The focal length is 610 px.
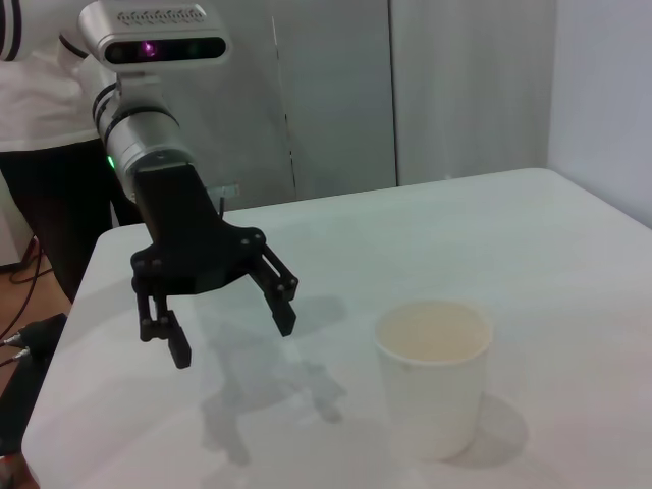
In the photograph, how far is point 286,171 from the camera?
4.445ft

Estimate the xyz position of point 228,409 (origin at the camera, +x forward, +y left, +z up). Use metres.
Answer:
(0.458, 0.077, -0.121)

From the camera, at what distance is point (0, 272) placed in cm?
236.0

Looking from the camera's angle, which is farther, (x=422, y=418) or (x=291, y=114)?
(x=291, y=114)

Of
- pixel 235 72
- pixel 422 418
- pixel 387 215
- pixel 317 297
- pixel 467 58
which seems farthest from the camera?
pixel 235 72

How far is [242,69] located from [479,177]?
600 millimetres

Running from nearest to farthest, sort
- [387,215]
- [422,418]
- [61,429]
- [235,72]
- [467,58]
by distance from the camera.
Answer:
[422,418] → [61,429] → [387,215] → [467,58] → [235,72]

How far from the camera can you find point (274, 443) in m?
0.424

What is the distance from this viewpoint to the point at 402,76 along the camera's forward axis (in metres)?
1.253

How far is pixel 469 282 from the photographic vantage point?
0.603 m

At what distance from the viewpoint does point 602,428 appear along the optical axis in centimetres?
42.1

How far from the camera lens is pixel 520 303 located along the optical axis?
566 mm

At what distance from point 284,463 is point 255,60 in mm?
983

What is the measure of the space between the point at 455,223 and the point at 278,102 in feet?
2.187

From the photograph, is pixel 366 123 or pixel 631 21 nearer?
pixel 631 21

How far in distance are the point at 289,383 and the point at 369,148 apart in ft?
3.038

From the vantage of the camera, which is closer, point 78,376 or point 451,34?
point 78,376

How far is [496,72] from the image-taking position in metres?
0.961

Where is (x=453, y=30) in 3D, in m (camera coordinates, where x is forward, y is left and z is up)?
(1.043, -0.203, 0.363)

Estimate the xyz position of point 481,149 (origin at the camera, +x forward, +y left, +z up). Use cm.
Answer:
(104.9, -25.2, 16.4)

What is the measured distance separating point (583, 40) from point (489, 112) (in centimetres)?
23.9

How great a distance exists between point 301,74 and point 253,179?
252mm

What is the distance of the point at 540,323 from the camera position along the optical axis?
53.6cm
